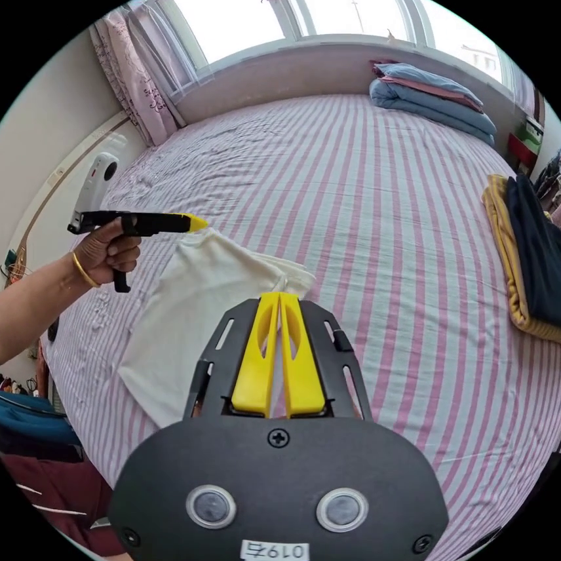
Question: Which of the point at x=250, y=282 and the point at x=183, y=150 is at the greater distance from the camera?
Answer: the point at x=183, y=150

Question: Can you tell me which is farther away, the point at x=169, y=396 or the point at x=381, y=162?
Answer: the point at x=381, y=162

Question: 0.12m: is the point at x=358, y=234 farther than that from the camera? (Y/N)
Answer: Y

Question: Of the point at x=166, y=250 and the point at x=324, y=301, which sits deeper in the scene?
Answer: the point at x=166, y=250

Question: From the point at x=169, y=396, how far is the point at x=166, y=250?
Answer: roughly 0.33m

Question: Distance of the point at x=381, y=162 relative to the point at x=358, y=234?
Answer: roughly 0.25m

